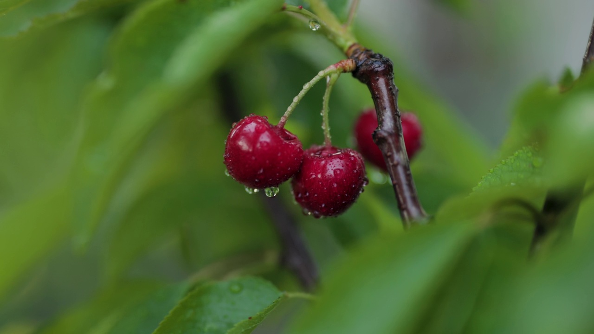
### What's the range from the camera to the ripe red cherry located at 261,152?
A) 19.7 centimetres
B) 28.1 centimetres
A

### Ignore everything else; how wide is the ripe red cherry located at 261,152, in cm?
2.0 centimetres

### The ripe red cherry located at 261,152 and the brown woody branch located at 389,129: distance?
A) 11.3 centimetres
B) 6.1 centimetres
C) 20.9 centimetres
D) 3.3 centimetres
D

